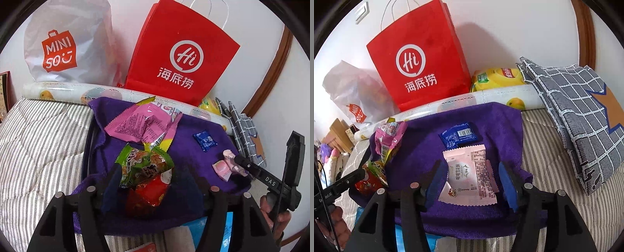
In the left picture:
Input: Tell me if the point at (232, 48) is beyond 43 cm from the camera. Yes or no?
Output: no
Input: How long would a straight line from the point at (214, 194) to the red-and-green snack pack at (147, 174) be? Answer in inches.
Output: I'd say 3.1 in.
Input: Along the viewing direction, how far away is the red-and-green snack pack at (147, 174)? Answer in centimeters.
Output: 12.6 cm.
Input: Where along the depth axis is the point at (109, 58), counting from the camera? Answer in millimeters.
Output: That's 209 mm.
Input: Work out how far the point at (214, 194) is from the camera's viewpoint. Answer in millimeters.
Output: I'd estimate 66 mm.
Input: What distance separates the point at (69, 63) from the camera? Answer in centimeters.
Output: Depth: 15.9 cm.
